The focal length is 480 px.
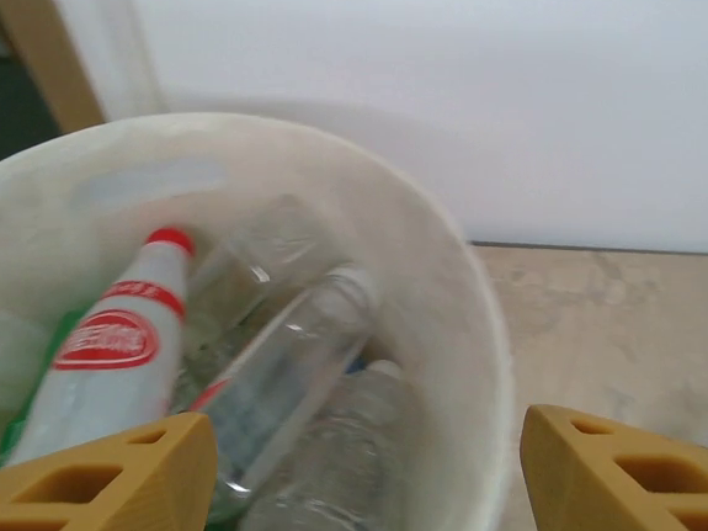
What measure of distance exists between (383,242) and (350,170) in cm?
4.7

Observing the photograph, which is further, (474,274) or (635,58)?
(635,58)

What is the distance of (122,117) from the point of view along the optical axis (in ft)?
1.591

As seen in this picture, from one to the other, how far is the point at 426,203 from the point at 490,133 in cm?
28.3

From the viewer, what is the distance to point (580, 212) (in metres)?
0.568

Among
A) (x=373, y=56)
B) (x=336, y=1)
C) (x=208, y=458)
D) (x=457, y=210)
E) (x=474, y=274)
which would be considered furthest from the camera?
(x=457, y=210)

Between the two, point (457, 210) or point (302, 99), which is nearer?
point (302, 99)

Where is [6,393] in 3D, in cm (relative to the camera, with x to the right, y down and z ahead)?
(-18.0, 6.6, 25.0)

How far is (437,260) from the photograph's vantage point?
8.65 inches

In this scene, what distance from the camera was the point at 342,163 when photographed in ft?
0.856

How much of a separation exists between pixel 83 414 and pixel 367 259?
0.146 meters

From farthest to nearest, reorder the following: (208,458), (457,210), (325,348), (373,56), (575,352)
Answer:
(457,210), (575,352), (373,56), (325,348), (208,458)

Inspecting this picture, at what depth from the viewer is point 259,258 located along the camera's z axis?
0.280 m

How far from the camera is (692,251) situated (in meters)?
0.617

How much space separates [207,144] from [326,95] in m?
0.220

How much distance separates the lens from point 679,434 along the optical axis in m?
0.474

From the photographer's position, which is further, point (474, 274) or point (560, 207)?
point (560, 207)

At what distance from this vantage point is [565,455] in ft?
0.238

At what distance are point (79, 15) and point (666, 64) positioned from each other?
1.674ft

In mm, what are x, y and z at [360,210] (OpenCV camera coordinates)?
(3, -29, 248)

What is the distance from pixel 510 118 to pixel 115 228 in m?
0.369

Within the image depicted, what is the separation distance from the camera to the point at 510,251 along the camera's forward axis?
0.600 metres

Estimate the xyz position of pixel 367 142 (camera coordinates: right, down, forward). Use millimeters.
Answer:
(14, -128, 497)
